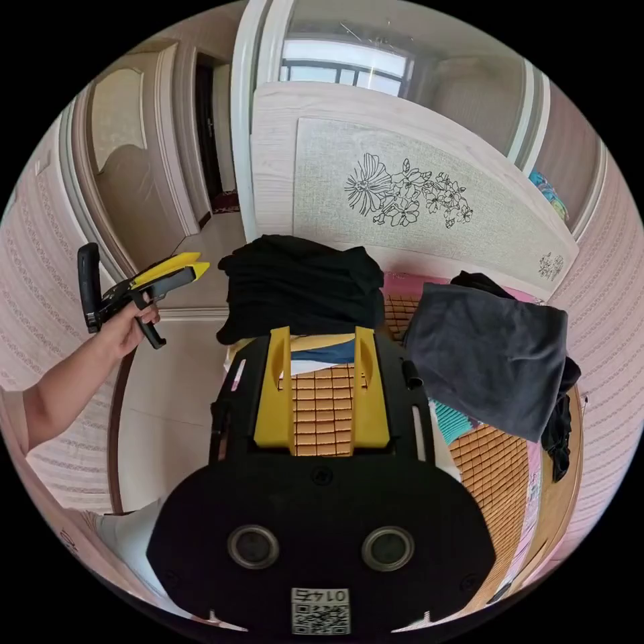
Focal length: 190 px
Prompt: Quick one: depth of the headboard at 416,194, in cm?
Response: Depth: 36.4 centimeters.

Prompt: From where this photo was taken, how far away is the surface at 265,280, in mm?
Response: I'd estimate 304 millimeters.

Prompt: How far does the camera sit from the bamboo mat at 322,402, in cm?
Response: Roughly 37.2 centimeters from the viewpoint.

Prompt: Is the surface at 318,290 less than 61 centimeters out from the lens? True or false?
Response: true

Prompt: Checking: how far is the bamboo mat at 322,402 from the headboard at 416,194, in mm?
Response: Straight line: 541 millimeters.

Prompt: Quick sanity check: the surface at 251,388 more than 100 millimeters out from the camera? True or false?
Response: false

